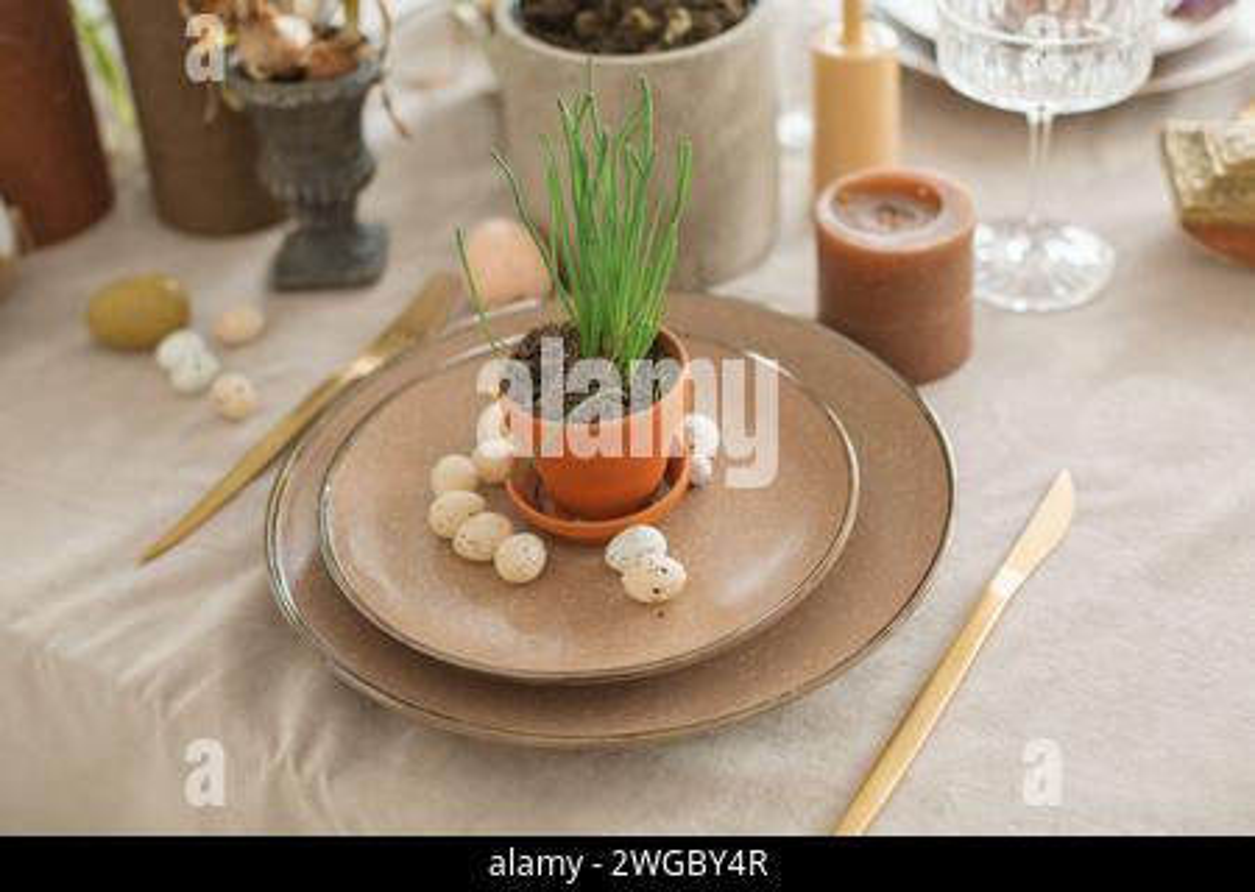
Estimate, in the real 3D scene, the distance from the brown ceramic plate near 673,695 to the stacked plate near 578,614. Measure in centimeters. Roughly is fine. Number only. 5
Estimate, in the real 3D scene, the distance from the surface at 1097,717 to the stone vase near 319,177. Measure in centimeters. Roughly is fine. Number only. 46
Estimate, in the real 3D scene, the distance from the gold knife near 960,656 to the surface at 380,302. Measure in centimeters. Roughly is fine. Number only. 37
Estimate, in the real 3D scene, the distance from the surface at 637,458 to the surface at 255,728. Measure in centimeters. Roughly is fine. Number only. 18
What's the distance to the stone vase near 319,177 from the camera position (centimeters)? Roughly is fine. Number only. 131
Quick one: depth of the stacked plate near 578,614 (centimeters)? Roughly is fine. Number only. 107
